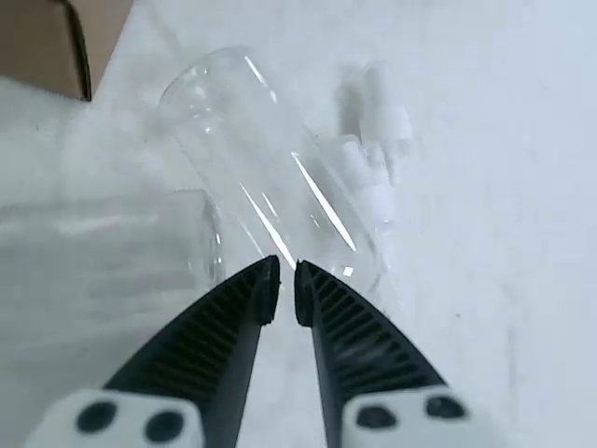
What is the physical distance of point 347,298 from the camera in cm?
11.6

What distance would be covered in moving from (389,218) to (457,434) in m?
0.130

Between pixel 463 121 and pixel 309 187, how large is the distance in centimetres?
10.5

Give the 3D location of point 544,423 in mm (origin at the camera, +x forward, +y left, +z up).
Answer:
(198, -112, -93)

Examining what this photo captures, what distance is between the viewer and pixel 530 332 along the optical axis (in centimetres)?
20.9

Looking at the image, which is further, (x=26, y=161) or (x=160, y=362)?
(x=26, y=161)

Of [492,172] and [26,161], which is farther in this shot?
[492,172]

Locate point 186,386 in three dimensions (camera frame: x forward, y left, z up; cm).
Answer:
(8.4, 2.4, -3.2)

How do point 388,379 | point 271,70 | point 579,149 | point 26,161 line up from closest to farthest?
1. point 388,379
2. point 26,161
3. point 271,70
4. point 579,149

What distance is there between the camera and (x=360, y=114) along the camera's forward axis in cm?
20.6

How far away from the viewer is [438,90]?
23.2cm

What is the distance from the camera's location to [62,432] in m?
0.069

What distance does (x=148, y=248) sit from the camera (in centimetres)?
15.3

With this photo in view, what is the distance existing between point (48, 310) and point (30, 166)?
0.050 m

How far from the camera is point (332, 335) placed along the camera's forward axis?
0.103 meters

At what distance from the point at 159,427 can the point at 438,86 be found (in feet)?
0.717

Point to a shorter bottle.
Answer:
[270,167]

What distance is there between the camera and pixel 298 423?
0.506ft
